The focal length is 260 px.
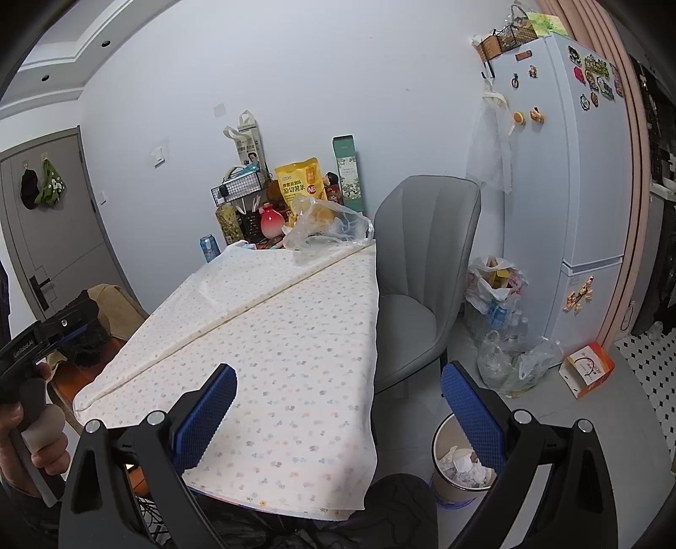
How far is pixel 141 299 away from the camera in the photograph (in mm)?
1693

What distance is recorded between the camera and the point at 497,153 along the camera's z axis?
942mm

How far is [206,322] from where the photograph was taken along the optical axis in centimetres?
54.1

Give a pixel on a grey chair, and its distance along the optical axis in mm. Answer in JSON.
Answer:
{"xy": [423, 262], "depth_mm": 906}

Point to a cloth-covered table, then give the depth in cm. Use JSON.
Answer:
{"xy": [271, 321], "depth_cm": 52.7}

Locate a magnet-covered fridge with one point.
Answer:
(562, 178)

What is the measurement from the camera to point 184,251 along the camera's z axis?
142.7cm

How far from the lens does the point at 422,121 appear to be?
0.95 metres

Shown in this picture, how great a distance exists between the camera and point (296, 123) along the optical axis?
3.329ft

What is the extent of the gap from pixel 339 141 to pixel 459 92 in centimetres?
64.2

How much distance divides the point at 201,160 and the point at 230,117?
283 millimetres

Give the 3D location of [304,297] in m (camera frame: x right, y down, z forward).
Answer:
(-0.074, 0.019, 0.581)

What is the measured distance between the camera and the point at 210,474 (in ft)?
0.80

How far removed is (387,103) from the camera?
0.93 metres

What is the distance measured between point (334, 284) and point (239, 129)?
944 mm

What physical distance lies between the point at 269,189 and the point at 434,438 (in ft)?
3.80

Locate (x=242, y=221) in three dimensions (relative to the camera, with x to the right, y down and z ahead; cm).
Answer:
(-43.9, -31.3, 110.8)

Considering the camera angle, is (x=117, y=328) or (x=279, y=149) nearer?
(x=117, y=328)

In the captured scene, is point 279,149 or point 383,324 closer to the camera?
point 383,324

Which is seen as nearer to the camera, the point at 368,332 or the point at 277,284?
the point at 368,332
